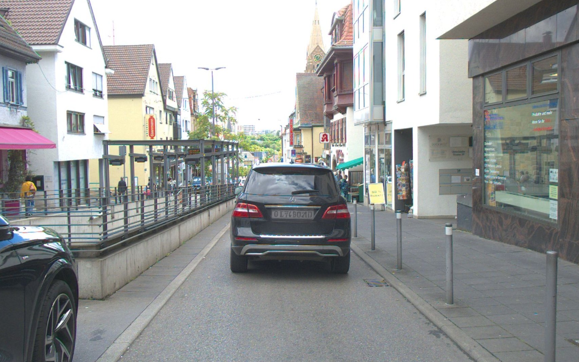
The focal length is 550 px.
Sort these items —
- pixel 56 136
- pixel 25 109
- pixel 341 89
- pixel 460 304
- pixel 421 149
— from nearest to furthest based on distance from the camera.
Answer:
pixel 460 304 < pixel 421 149 < pixel 25 109 < pixel 56 136 < pixel 341 89

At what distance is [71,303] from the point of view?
392 centimetres

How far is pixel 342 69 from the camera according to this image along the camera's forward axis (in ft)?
112

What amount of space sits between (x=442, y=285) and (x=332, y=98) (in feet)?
112

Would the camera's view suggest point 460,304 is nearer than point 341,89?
Yes

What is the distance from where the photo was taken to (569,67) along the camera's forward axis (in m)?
8.79

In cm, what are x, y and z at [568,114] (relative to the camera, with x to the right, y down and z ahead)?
(455, -103, 896)

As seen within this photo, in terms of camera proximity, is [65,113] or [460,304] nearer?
[460,304]

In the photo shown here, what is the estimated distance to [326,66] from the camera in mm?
38620

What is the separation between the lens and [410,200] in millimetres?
21437

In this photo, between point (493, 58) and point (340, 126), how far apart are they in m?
26.6

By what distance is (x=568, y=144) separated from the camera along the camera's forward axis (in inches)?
352

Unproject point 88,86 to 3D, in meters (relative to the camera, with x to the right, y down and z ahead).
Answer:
(-12.76, -5.75, 34.85)

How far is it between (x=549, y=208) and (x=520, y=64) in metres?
2.70

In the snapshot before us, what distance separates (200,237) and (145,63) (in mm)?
42651

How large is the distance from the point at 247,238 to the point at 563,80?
224 inches

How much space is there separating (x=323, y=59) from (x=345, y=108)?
14.8 feet

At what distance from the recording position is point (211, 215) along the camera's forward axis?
17342 millimetres

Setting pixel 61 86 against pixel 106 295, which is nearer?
pixel 106 295

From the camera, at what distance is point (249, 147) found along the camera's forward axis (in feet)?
113

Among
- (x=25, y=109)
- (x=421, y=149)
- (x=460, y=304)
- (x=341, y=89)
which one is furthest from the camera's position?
(x=341, y=89)

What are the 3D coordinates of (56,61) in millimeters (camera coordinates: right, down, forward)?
(-12686, -6216, 29896)

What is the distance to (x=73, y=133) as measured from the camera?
32.2 m
